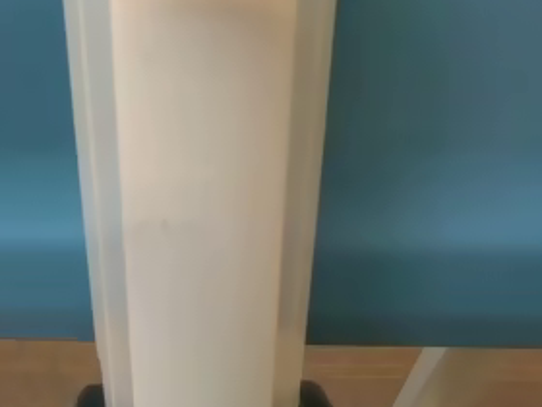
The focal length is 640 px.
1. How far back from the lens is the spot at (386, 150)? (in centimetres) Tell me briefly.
That's 9.0 centimetres.
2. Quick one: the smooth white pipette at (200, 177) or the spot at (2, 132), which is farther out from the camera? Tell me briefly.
The spot at (2, 132) is further.
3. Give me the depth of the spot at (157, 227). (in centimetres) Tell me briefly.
It's roughly 6.2 centimetres from the lens.
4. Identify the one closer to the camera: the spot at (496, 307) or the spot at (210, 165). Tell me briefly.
That would be the spot at (210, 165).
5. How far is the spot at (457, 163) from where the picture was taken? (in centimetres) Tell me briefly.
Maybe 9.1 centimetres.
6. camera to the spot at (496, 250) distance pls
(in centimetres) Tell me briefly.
9.5 centimetres.
